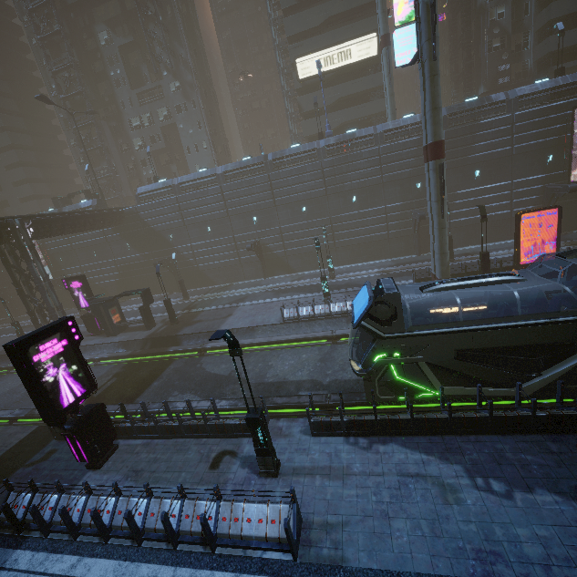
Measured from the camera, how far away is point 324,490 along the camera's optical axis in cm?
901

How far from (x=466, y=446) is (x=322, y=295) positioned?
57.5 ft

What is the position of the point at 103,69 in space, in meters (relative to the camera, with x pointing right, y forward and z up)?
(-29.29, 46.09, 34.59)

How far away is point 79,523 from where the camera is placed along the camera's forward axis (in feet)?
30.3

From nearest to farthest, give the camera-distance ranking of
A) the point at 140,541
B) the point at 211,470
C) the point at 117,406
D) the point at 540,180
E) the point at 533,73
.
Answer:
the point at 140,541, the point at 211,470, the point at 117,406, the point at 540,180, the point at 533,73

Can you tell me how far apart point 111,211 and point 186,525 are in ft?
121

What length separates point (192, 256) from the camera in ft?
124

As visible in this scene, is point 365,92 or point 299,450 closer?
point 299,450

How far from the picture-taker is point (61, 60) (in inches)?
1758

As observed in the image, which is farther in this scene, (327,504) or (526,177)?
(526,177)

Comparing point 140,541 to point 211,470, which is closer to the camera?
point 140,541

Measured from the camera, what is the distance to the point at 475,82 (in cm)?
3740

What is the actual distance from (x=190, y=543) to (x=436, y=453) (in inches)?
311

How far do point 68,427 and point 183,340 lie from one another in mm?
13120

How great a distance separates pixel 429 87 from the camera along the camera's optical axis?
1744 centimetres

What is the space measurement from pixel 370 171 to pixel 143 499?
3178 cm

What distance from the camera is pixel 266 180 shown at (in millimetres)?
33140

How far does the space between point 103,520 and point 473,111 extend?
127 ft

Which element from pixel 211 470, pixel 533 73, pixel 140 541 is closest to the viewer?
pixel 140 541

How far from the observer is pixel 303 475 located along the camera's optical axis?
9653mm

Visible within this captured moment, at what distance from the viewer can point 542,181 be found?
28.5m

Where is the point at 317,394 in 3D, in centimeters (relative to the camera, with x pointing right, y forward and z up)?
(140, 1399, -508)

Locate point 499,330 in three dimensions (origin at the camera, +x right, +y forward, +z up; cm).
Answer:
(716, 995, -143)
